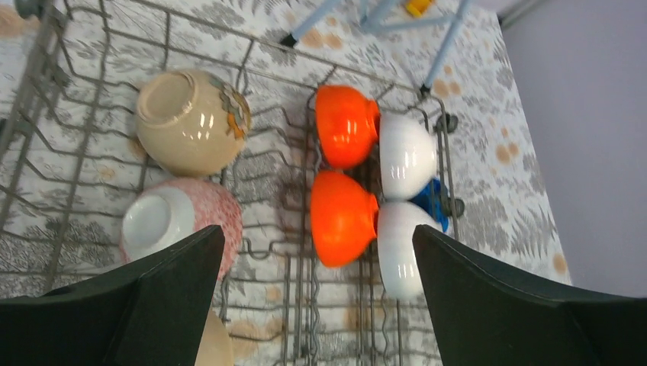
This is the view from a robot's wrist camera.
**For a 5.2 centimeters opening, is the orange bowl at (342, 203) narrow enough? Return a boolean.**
False

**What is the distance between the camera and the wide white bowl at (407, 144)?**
Roughly 38.3 centimeters.

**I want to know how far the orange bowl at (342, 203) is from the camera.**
Roughly 34.0 centimeters.

